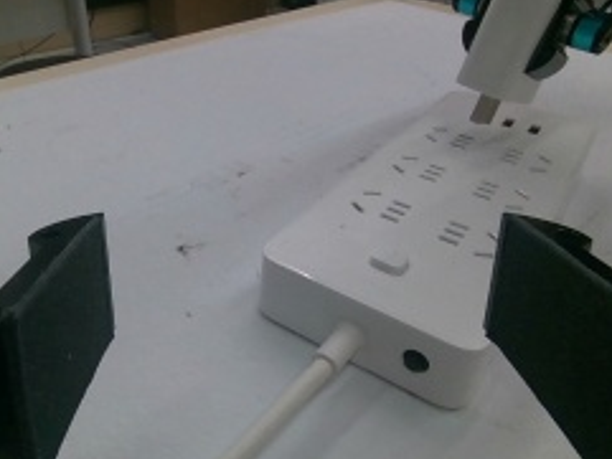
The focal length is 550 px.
Does pixel (224,368) appear deeper in the image than pixel (557,54)? Answer yes or no.

No.

Does pixel (326,6) appear deeper in the image than pixel (143,214)? Answer yes or no.

Yes.

Does pixel (293,138) appear deeper in the image than pixel (199,330)? Answer yes or no.

Yes.

What's the camera's distance to pixel (186,315)?

Its depth is about 21.8 centimeters.

